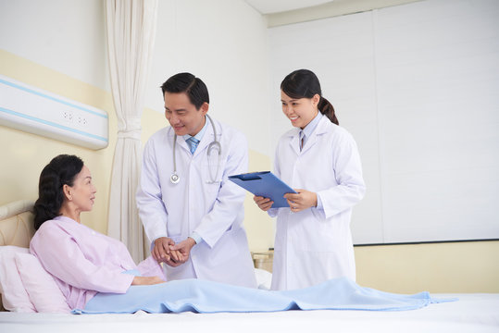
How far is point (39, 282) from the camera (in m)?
2.039
